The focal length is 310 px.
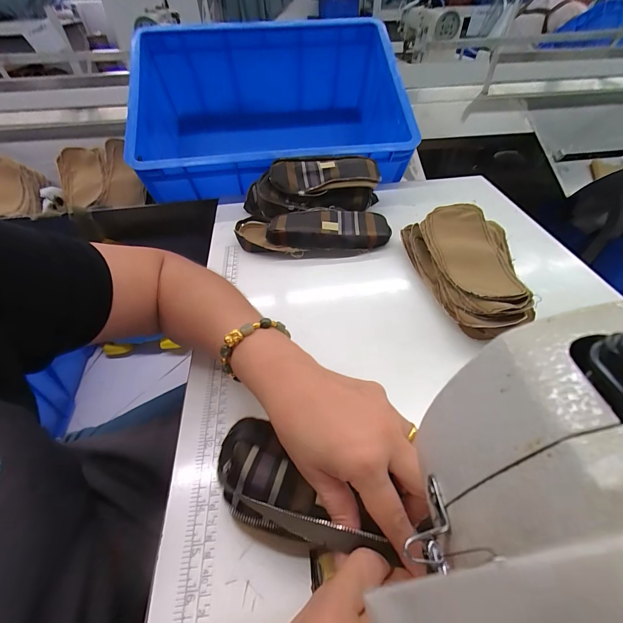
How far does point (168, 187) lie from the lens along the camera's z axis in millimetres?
561

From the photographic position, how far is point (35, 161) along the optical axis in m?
0.754

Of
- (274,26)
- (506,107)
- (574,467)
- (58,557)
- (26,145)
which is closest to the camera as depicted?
(574,467)

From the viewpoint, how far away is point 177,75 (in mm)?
658

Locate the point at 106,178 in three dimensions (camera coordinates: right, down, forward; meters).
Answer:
(-0.444, -0.289, 0.665)

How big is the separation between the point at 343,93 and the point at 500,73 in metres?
0.494

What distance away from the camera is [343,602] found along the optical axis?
0.155 metres

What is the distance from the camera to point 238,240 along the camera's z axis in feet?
1.540

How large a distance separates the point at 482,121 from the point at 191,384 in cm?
100.8

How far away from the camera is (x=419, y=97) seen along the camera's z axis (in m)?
0.860

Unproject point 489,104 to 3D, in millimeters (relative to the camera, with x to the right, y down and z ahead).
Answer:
(502, -583, 864)

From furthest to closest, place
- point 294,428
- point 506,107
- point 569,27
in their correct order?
point 569,27, point 506,107, point 294,428

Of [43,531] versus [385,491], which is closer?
[385,491]

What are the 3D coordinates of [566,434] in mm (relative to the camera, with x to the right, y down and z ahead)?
(54, 26, 65)

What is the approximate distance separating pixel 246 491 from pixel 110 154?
30.00 inches

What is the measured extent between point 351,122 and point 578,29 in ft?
4.090

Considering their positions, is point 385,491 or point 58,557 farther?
point 58,557

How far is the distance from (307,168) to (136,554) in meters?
0.562

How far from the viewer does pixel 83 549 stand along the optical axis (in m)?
0.283

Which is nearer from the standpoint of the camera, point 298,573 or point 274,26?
point 298,573

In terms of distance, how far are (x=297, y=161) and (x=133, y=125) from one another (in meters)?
0.314

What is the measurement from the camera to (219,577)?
21.6cm

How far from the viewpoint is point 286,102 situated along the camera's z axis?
30.69 inches
